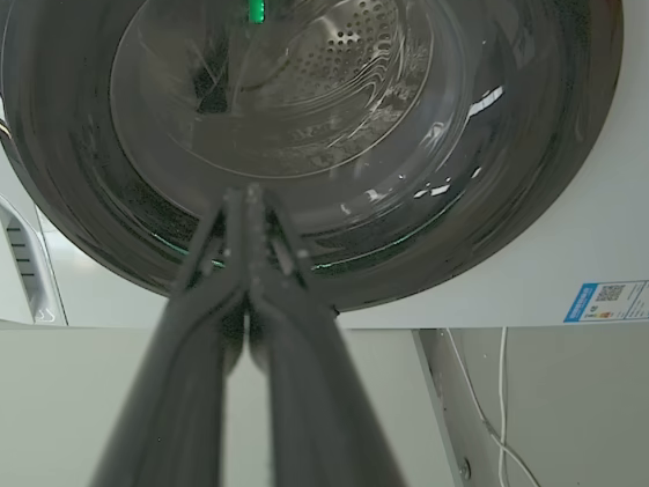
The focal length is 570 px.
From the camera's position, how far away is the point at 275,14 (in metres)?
0.44

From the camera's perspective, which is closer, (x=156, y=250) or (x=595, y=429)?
(x=156, y=250)

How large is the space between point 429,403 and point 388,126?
115.5cm

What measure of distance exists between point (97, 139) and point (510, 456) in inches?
40.95

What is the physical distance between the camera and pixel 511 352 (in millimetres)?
1167

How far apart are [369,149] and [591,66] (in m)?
0.20

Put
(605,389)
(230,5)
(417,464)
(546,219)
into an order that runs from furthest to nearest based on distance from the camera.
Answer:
(417,464) → (605,389) → (546,219) → (230,5)

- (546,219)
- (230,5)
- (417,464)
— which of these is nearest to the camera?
(230,5)

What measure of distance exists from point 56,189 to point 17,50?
0.13m

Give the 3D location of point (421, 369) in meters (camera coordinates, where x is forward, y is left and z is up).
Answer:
(1.621, -0.249, -0.327)

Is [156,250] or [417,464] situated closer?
[156,250]

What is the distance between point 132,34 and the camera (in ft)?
1.32

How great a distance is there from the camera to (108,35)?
393 mm

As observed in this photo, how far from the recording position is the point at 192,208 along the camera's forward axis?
55.4 cm

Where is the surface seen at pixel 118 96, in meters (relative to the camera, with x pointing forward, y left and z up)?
(0.442, 0.169, 0.121)

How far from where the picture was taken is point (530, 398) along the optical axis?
43.91 inches

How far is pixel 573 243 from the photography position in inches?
25.18

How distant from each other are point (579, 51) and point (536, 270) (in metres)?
0.27

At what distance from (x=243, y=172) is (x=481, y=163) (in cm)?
21.7

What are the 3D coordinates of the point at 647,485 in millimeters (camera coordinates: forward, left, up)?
(830, -410, -307)

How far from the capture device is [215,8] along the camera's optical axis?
1.399 ft

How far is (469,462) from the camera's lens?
1396 mm

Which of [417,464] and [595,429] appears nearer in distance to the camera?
[595,429]
